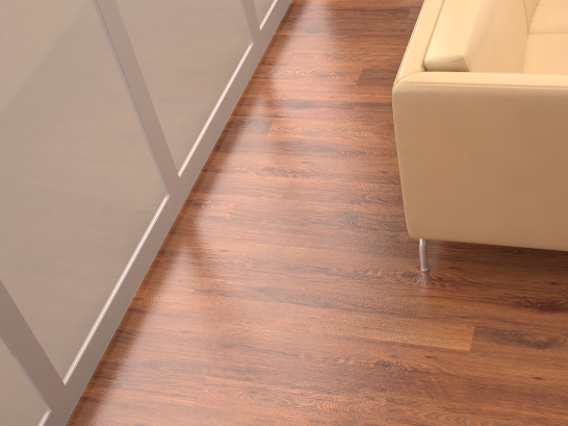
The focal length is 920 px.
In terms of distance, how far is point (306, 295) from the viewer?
128 inches

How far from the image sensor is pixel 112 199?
126 inches

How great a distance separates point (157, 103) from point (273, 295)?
0.84 meters

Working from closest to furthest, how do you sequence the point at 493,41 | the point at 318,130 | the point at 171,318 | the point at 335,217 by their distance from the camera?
the point at 493,41
the point at 171,318
the point at 335,217
the point at 318,130

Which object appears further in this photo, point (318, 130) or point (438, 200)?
point (318, 130)

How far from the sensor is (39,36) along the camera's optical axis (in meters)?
2.76

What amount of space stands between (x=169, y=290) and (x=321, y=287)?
58cm

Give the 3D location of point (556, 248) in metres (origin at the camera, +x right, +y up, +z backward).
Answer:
(0.88, -0.11, -2.95)

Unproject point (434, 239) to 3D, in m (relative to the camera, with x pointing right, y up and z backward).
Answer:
(0.51, -0.09, -3.09)

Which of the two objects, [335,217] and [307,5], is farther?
[307,5]

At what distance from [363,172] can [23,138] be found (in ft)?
4.71

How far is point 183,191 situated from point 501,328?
55.5 inches

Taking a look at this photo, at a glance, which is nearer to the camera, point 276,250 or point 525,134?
point 525,134

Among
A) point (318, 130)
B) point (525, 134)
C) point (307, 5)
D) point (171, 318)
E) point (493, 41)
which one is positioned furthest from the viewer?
point (307, 5)

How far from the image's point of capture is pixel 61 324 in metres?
2.96

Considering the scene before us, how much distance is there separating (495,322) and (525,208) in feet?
1.31

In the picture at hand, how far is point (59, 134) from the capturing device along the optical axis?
2.89 m

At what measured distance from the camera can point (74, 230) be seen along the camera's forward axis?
300 centimetres

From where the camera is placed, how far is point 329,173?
146 inches

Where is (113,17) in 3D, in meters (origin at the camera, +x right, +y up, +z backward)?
(-0.57, 0.65, -3.13)

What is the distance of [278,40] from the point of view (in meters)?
4.49

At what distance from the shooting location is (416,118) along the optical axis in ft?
9.04

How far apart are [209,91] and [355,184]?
2.48 ft
